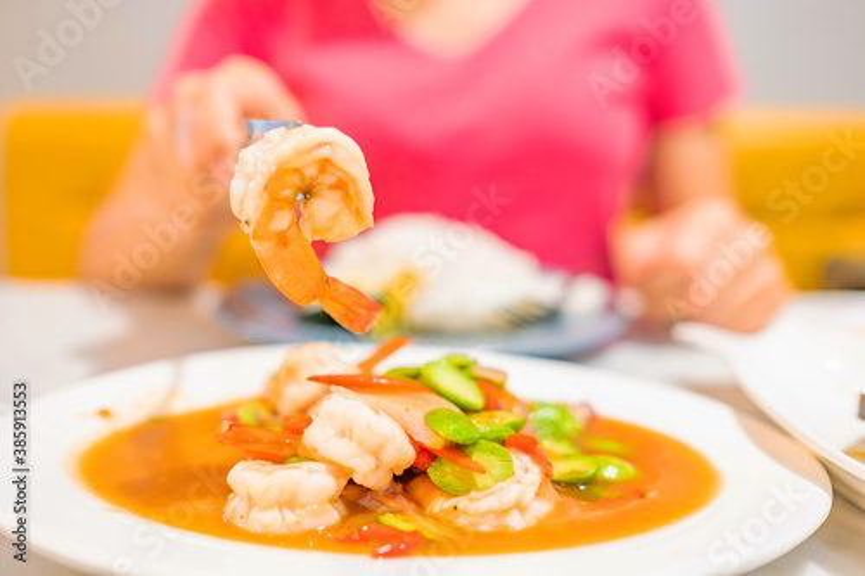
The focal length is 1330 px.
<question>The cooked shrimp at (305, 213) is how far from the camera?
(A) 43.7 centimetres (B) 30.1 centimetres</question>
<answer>(A) 43.7 centimetres</answer>
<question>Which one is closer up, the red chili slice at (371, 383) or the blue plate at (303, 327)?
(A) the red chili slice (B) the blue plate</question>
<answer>(A) the red chili slice</answer>
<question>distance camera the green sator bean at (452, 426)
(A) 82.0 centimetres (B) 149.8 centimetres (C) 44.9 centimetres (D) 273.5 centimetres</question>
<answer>(C) 44.9 centimetres</answer>
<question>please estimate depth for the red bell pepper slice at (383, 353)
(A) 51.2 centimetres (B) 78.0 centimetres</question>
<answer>(A) 51.2 centimetres</answer>
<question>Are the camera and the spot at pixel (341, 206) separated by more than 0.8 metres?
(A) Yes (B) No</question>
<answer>(B) No</answer>
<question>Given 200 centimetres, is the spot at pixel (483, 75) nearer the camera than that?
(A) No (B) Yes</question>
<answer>(B) Yes</answer>
